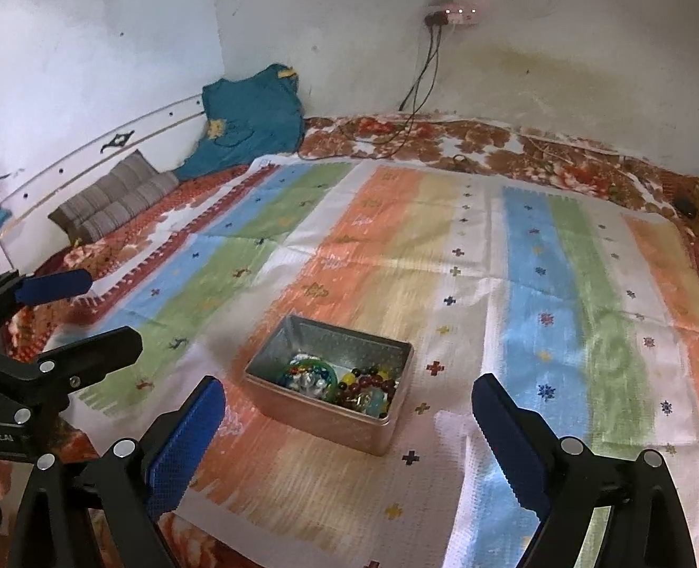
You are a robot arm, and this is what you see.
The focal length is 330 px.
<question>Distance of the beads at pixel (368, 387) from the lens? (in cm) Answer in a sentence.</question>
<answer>Looking through the camera, the beads at pixel (368, 387) is about 33.3 cm away.</answer>
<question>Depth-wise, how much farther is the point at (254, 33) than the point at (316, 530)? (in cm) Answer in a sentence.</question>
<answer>The distance from the camera to the point at (254, 33) exceeds that to the point at (316, 530) by 80.8 cm.</answer>
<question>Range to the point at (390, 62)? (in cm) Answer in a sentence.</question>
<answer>The point at (390, 62) lies at roughly 93.0 cm from the camera.</answer>
